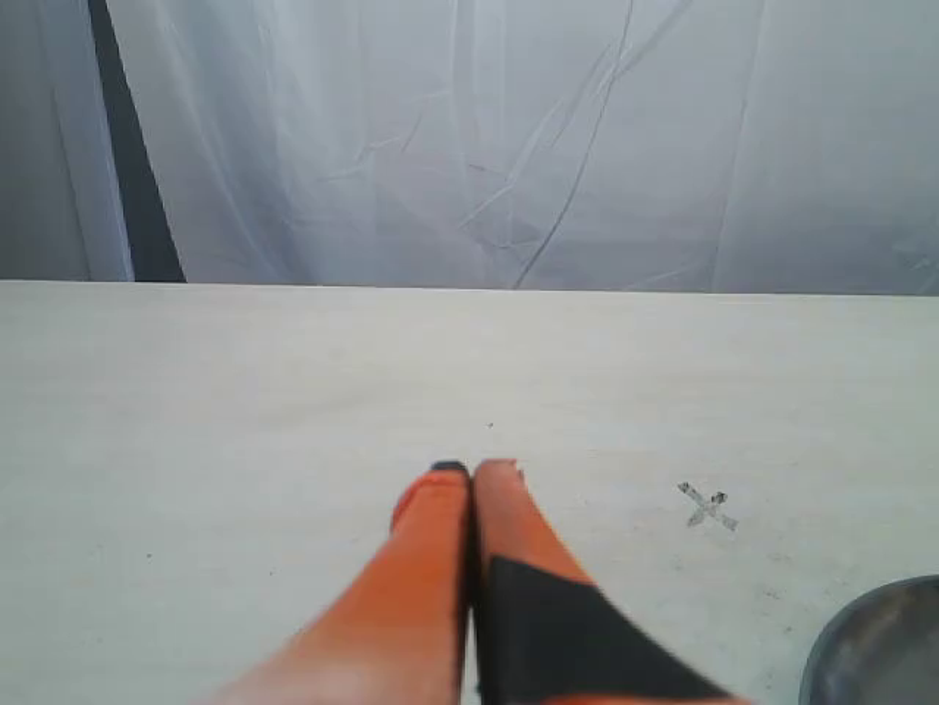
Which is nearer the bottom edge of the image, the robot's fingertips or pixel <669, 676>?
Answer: pixel <669, 676>
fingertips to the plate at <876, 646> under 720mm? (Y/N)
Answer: Y
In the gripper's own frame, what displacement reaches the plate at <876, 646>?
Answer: 183mm to the right / 182mm down / 156mm forward
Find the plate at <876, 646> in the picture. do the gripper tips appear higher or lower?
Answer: higher
